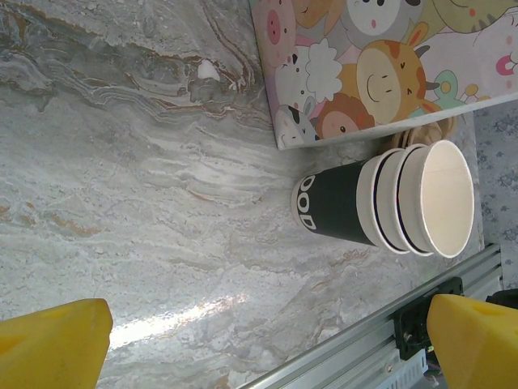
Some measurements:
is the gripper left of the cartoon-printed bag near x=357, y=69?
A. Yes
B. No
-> A. Yes
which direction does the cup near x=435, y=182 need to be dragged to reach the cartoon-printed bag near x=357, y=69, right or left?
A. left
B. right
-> A. left
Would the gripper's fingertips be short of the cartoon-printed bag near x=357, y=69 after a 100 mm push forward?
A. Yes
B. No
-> A. Yes
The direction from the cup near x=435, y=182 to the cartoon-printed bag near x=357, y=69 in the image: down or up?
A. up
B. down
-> A. up
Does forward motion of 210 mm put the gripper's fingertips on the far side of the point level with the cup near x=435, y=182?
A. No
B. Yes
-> B. Yes
